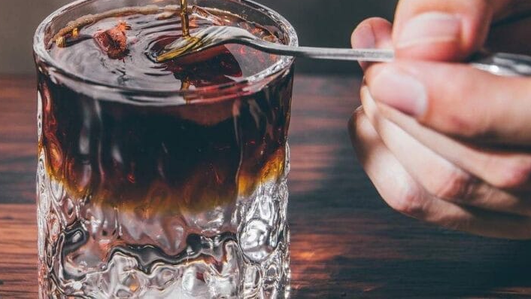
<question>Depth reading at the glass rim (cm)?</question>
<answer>34.2 centimeters.</answer>
